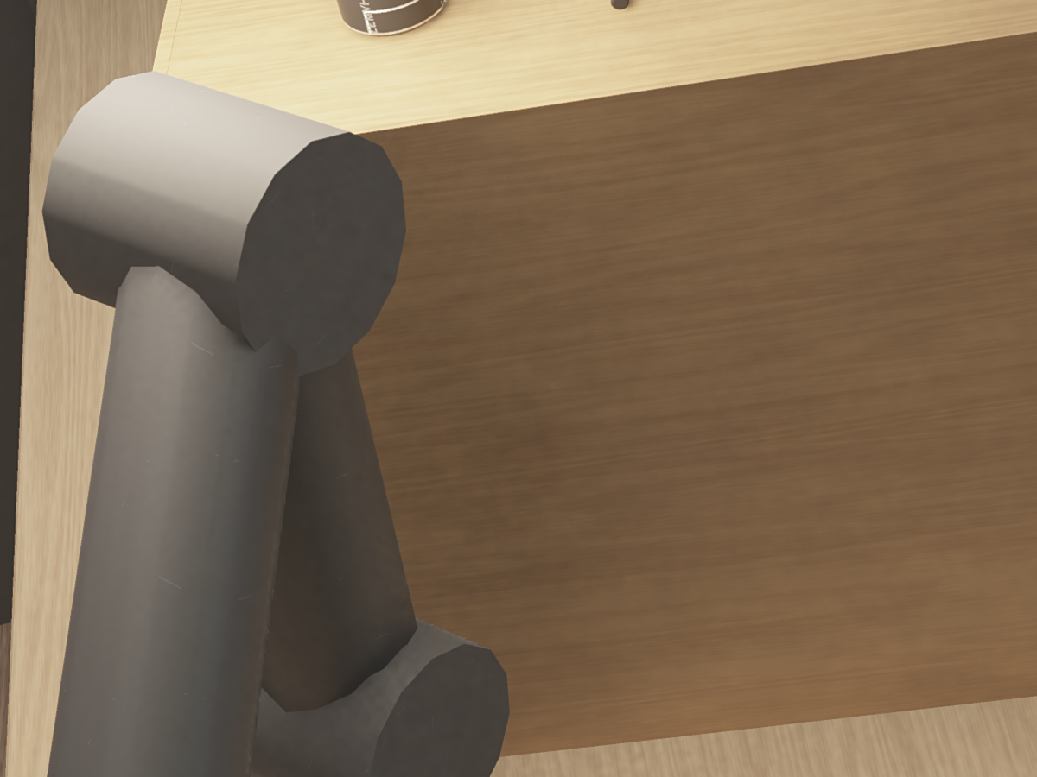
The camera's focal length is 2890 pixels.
Query: I want to know how far the spot at <787, 205> is from the camera.
A. 5.7 m B. 2.8 m C. 1.3 m
Result: C.
Query: How far is the spot at <948, 441> from me, looking through this camera?
A. 8.6 m B. 4.7 m C. 2.6 m D. 1.4 m
Result: D.
Query: What's the distance to the spot at <211, 64> from the camera position?
A. 1.4 m B. 0.9 m
Result: A.
